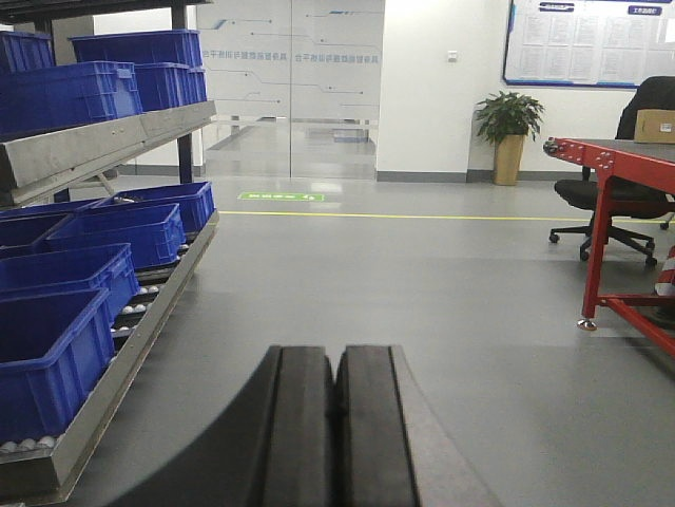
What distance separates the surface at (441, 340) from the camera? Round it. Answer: Around 84 in
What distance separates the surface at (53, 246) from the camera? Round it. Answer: Around 74 in
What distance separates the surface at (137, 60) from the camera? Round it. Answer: Around 84 in
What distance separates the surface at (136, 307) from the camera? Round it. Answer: Around 62 in
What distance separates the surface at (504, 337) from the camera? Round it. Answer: Around 86 in
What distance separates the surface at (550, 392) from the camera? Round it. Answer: Around 71 in
